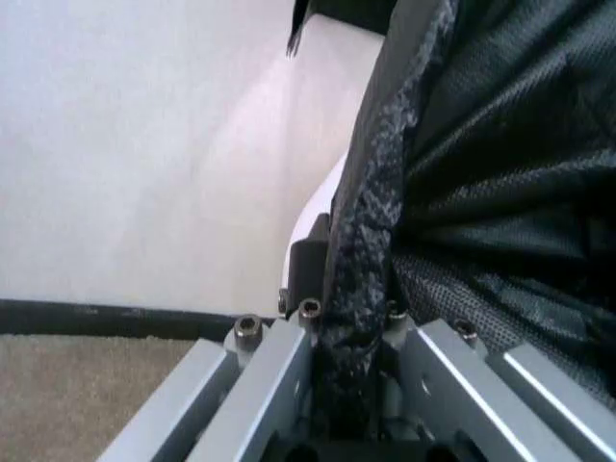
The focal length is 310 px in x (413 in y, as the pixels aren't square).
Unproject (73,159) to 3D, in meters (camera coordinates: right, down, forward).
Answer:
(-0.258, -0.061, 0.342)

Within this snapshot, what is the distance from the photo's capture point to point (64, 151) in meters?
0.337

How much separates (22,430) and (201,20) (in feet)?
1.477

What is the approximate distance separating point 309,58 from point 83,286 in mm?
401

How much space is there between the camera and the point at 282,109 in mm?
340

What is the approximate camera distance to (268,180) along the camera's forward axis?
385 millimetres

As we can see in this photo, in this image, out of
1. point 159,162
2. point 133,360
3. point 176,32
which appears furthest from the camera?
point 133,360

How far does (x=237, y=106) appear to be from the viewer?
33.1 cm

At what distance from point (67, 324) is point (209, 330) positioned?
0.696 feet

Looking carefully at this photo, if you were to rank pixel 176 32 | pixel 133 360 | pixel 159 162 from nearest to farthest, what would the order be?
pixel 176 32
pixel 159 162
pixel 133 360

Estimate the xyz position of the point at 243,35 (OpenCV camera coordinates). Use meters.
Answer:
(-0.059, -0.141, 0.295)

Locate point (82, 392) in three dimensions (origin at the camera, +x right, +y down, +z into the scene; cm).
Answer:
(-32.0, 17.1, 44.2)

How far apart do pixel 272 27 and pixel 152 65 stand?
11.9cm

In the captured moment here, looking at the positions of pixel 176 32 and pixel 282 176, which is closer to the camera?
pixel 176 32

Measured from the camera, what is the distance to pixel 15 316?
0.457 m

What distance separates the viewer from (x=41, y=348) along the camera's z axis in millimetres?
464

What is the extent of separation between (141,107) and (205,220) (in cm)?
12.8

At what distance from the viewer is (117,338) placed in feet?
1.633

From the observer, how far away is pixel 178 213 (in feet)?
1.295

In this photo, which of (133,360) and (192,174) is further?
(133,360)

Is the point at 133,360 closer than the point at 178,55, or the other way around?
the point at 178,55

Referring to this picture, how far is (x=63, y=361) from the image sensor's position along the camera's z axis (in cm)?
46.0

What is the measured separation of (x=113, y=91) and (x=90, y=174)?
9.0 cm
